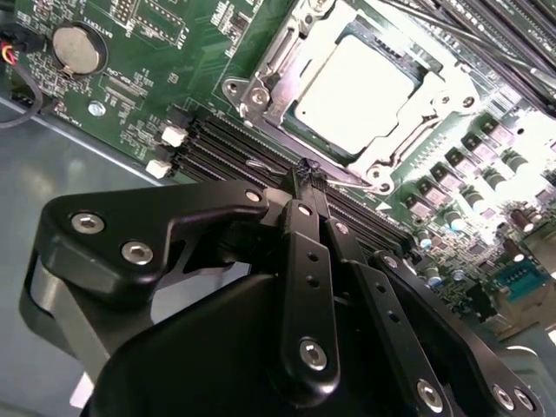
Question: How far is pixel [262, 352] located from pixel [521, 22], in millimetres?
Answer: About 160 millimetres.

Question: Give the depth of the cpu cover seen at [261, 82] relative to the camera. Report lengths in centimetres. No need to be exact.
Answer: About 15 centimetres.

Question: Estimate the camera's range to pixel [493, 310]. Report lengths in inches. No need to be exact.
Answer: About 8 inches.

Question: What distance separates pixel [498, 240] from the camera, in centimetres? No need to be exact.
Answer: About 20 centimetres.

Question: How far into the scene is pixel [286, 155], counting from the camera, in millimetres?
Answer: About 177 millimetres.

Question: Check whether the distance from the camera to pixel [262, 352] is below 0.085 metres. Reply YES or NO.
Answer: YES.

